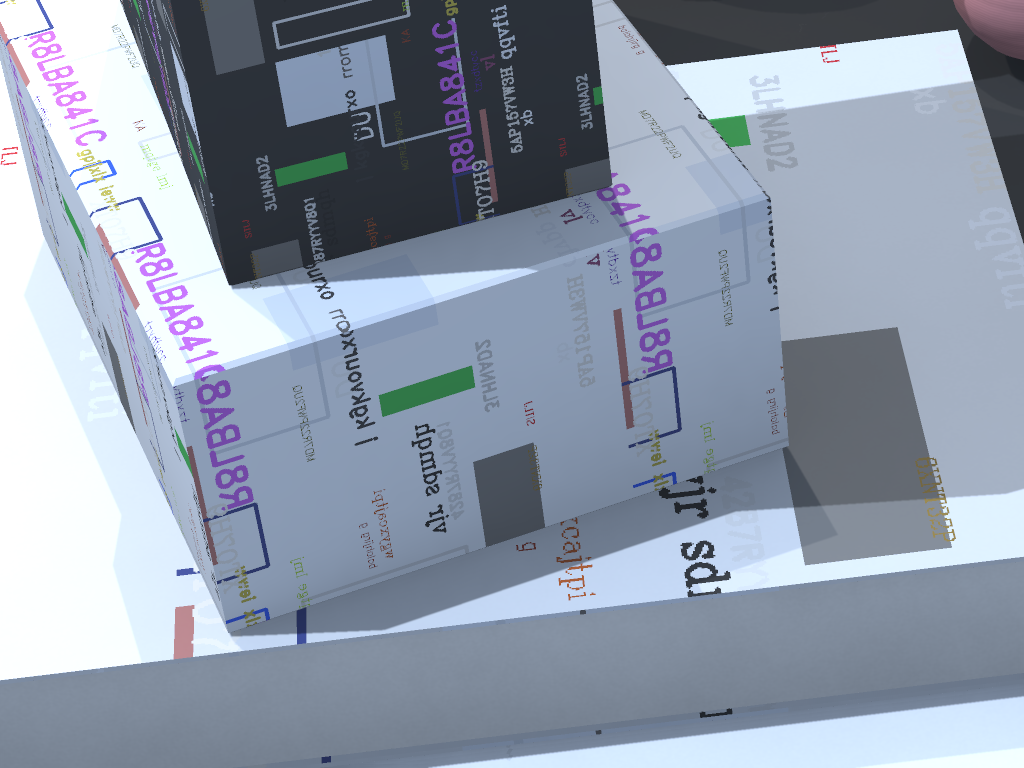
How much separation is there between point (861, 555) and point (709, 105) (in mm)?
138

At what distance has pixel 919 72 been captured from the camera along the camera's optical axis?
65.0 centimetres

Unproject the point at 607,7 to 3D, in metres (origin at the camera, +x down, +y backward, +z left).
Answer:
(-0.067, -0.579, -0.017)

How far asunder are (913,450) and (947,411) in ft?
0.039

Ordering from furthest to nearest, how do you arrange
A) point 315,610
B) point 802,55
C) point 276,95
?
point 802,55 > point 315,610 > point 276,95

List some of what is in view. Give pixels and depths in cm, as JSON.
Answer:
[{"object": "box", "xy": [405, 342], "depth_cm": 52.1}]

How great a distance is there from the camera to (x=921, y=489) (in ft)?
1.812

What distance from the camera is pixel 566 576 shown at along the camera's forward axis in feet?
1.788

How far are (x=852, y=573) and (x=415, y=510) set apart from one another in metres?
0.073

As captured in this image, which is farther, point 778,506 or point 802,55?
point 802,55

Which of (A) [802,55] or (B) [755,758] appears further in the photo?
(A) [802,55]

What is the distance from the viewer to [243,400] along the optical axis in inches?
20.30

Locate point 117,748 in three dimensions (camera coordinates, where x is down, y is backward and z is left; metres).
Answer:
(0.062, -0.554, 0.067)

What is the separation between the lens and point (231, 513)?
1.731ft

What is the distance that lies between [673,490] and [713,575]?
0.91 inches

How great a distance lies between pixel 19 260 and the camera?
0.633 m

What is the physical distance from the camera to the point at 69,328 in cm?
61.4

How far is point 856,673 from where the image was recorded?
55.3 centimetres
